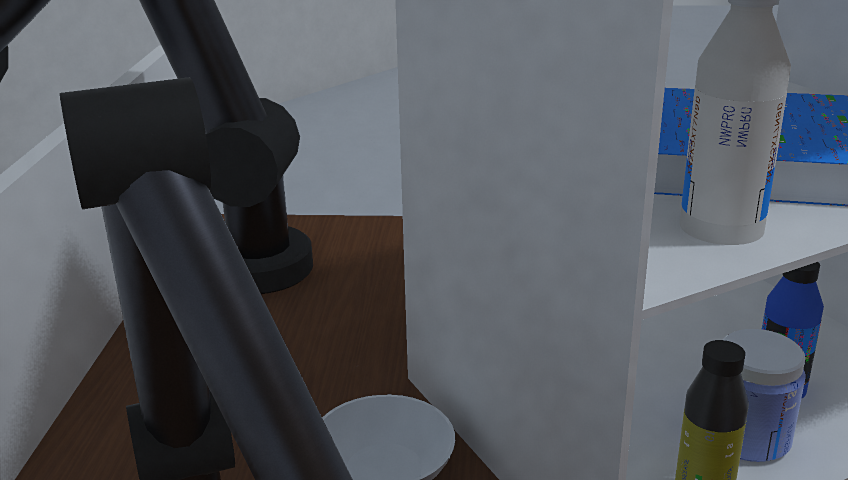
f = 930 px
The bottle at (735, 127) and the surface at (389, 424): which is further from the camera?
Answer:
The surface at (389, 424)
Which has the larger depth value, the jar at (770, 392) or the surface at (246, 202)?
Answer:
The surface at (246, 202)
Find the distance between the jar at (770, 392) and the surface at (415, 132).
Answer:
Roughly 0.362 metres
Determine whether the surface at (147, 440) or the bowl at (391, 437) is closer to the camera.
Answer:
The surface at (147, 440)
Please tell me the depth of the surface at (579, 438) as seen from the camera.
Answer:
Roughly 0.660 metres
